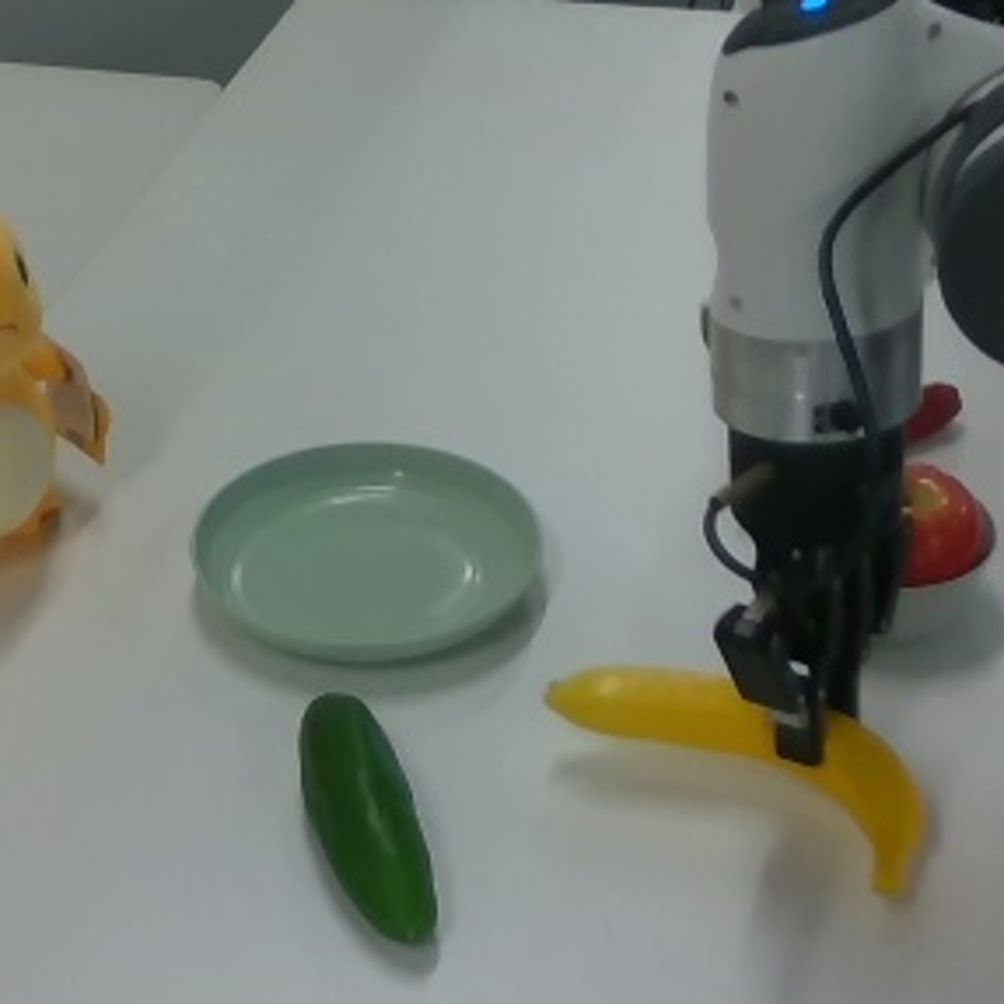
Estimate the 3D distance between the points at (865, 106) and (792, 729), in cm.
30.3
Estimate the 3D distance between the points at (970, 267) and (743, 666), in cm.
23.5
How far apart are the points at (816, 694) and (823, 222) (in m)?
0.238
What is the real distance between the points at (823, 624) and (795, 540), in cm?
5.1
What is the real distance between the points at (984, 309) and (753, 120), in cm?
12.3
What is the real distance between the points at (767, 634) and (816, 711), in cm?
7.6
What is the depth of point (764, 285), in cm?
88.1
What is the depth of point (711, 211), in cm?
89.0
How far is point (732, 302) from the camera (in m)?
0.898
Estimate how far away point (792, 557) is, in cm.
93.9
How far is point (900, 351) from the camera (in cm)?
88.9
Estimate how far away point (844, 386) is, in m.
0.887
